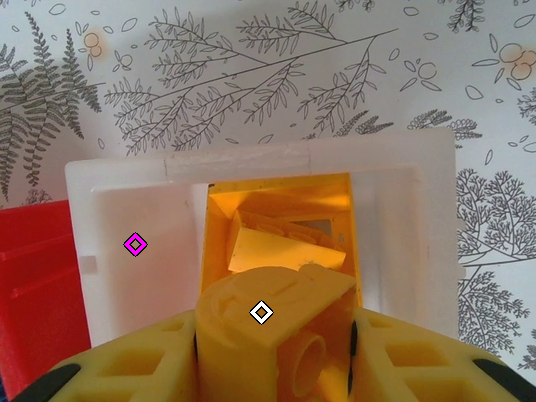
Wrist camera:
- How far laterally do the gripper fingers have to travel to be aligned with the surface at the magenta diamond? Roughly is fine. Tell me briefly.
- Approximately 2 in left.
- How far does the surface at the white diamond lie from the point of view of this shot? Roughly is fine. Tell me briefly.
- 3 in.
